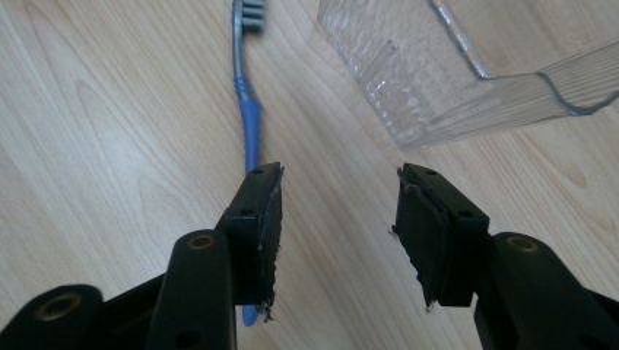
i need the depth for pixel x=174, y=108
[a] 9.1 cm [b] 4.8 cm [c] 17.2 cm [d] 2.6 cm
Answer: [c] 17.2 cm
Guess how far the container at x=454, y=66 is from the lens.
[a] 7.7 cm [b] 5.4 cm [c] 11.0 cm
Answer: [c] 11.0 cm
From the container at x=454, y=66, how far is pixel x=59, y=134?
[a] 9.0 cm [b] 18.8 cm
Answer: [b] 18.8 cm
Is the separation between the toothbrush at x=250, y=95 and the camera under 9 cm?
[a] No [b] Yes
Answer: [a] No
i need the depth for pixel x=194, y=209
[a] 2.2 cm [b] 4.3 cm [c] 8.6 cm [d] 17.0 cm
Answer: [d] 17.0 cm
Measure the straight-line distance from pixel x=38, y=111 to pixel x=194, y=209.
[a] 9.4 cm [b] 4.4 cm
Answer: [a] 9.4 cm
